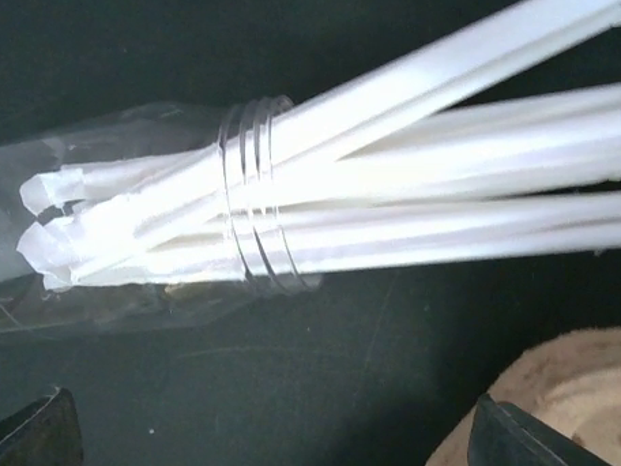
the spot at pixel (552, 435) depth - 7.8 cm
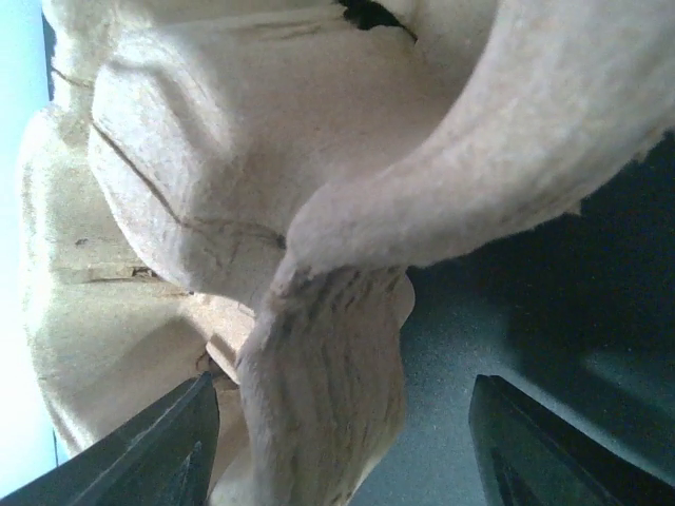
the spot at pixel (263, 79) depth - 5.9 cm
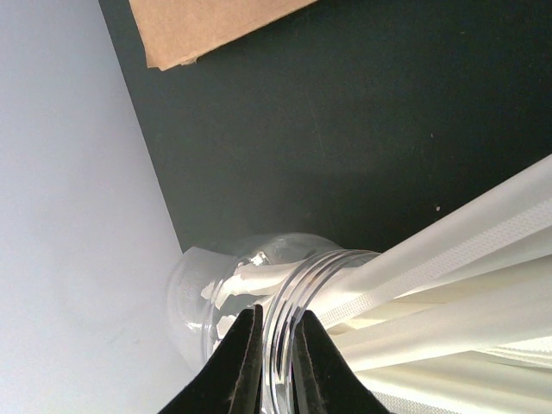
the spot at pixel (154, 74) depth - 23.9 cm
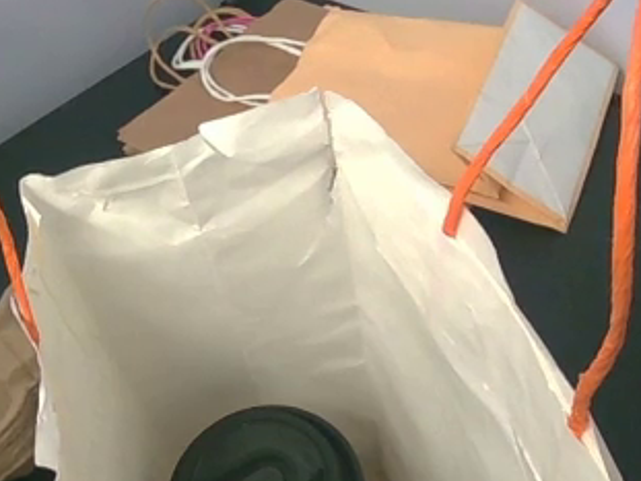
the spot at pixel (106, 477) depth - 24.7 cm
